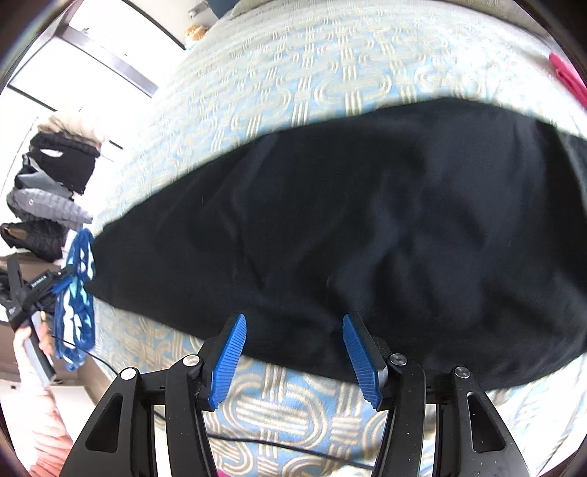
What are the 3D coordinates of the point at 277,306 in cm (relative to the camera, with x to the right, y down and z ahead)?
(-1.2, 4.0, 17.0)

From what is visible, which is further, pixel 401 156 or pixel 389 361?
pixel 401 156

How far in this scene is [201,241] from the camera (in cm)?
22.3

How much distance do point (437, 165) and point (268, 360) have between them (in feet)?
0.651

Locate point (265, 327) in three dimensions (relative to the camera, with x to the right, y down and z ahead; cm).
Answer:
(-2.2, 5.8, 17.0)

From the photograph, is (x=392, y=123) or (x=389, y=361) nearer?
(x=389, y=361)

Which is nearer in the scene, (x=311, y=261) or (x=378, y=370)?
(x=378, y=370)

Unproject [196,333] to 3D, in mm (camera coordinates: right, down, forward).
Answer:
(-96, 79, 198)

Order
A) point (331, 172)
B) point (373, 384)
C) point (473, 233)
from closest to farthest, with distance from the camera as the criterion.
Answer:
point (373, 384)
point (473, 233)
point (331, 172)

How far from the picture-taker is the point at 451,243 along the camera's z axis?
0.416 feet

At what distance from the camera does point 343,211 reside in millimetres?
163

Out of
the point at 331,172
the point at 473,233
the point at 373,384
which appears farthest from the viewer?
the point at 331,172

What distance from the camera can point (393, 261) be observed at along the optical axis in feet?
0.462

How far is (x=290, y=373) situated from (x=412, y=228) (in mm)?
140

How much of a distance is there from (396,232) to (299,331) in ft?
0.328

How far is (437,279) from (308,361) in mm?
107

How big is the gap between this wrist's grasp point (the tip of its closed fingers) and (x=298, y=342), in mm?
40

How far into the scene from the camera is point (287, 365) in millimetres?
156

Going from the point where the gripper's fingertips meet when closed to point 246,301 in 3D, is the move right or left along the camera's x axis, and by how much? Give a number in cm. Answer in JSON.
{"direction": "left", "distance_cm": 4.0}

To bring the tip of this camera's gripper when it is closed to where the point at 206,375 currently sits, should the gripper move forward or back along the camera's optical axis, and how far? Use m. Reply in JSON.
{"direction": "back", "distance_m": 0.060}

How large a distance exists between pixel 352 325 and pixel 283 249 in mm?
92

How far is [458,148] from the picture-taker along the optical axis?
0.428 ft

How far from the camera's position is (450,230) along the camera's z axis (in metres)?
0.128

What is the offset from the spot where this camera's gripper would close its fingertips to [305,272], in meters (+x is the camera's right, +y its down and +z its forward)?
(0.008, -0.023, 0.037)

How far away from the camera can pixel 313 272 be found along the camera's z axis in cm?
16.3

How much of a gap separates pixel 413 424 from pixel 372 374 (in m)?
0.028

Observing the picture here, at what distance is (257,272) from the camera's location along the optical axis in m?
0.185
